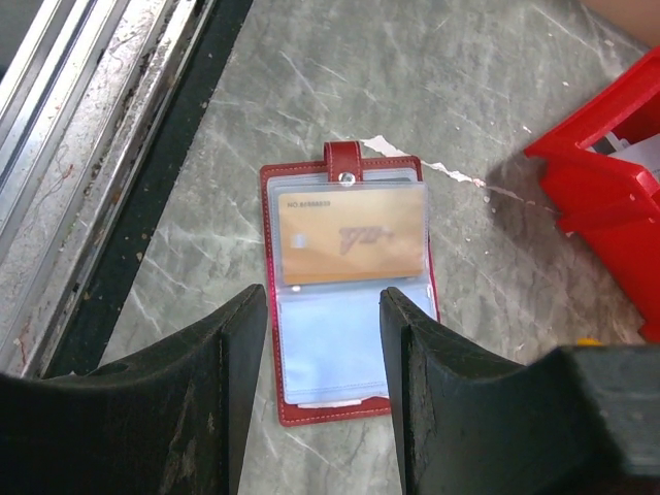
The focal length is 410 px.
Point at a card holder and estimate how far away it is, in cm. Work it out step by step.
Pixel: (326, 332)
Edges: (269, 287), (432, 275)
Apparent size = √((432 - 269)² + (287 - 275)²) = 163 px
Actual size ≈ 10.2 cm
Depth = focal length · actual size / apparent size = 410 · 10.2 / 163 = 25.7 cm
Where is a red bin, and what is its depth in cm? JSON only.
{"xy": [605, 195], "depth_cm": 21.7}
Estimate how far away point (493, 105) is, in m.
0.28
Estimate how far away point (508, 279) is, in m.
0.27
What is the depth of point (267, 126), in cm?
26.4
